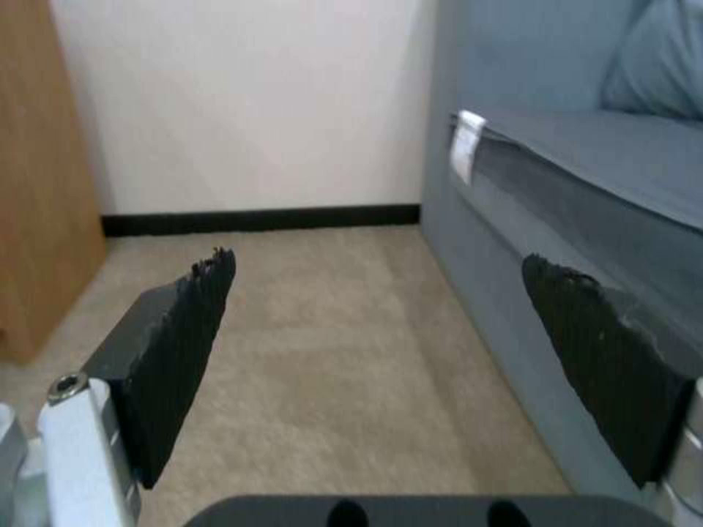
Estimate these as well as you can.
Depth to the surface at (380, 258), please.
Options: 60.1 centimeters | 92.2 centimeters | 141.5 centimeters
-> 92.2 centimeters
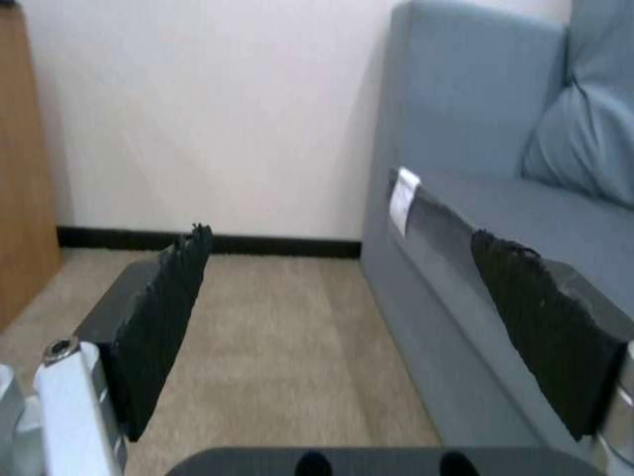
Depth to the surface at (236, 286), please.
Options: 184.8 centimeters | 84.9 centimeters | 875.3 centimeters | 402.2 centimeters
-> 84.9 centimeters
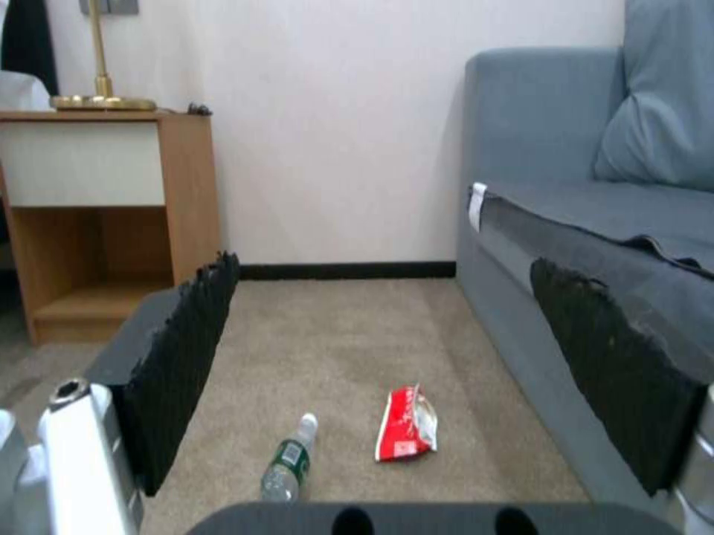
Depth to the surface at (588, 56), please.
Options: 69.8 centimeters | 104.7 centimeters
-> 104.7 centimeters
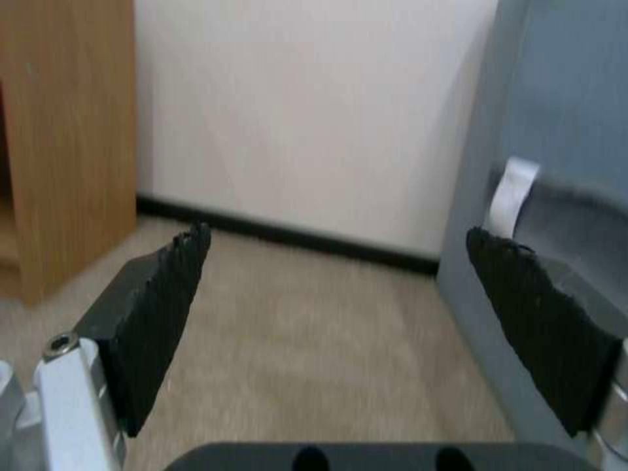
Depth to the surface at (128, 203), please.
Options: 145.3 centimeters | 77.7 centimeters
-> 77.7 centimeters
